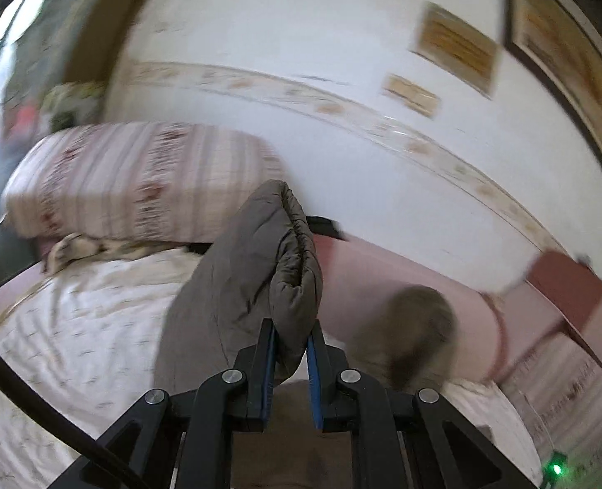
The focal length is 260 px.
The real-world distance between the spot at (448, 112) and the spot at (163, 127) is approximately eighty-seven centimetres.
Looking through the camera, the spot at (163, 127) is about fifty-seven centimetres away.
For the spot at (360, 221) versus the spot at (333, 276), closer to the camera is the spot at (333, 276).
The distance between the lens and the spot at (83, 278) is thirty-eight centimetres.
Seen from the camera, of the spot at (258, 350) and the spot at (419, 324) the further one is the spot at (419, 324).
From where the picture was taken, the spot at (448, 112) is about sixty-seven centimetres away.
